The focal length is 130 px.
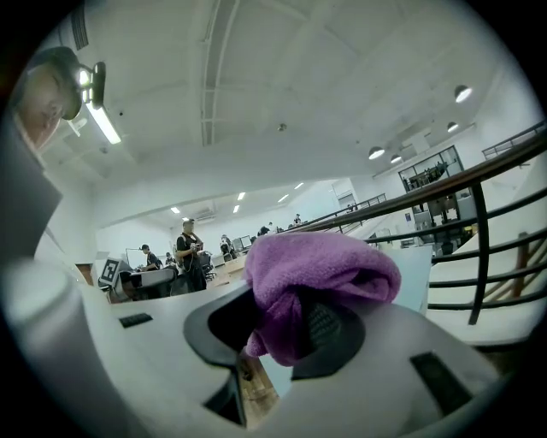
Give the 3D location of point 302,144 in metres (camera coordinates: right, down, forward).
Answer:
(0.816, -2.141, 3.471)

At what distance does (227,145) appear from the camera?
2729 millimetres

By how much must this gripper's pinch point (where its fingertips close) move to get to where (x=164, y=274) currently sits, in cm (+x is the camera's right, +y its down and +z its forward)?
(-23.6, 7.4, 11.4)

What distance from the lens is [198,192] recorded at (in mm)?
2409

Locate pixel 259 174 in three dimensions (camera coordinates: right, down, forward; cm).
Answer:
(-35.4, -98.6, 294.9)

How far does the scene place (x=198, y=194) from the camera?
2.40m

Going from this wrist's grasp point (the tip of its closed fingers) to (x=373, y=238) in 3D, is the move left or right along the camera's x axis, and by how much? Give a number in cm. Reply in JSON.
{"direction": "right", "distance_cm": 70.8}

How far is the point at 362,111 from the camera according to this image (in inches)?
100.78

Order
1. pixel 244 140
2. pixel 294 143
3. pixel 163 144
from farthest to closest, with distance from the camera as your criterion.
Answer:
pixel 294 143
pixel 244 140
pixel 163 144

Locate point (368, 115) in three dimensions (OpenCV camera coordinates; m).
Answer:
(2.735, -2.949, 2.652)

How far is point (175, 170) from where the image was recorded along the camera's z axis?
225.9 centimetres

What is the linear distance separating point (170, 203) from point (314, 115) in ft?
12.77

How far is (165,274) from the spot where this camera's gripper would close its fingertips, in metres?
0.27

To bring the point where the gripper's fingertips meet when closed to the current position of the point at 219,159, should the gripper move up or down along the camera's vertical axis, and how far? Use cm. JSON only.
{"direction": "up", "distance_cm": 133.5}

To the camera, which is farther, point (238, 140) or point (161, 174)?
point (238, 140)

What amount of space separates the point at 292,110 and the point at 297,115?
209mm

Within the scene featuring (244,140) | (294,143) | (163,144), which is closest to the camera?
(163,144)

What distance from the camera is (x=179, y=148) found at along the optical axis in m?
2.31

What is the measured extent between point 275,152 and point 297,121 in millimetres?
993

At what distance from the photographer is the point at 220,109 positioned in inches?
79.04

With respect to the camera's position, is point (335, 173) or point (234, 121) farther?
point (335, 173)

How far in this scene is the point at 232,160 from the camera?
2.74 metres

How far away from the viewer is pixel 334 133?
134.00 inches

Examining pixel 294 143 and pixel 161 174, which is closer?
pixel 161 174

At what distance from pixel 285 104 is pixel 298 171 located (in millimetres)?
1677

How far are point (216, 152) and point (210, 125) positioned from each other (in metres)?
0.63

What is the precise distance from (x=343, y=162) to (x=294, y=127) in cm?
224.3
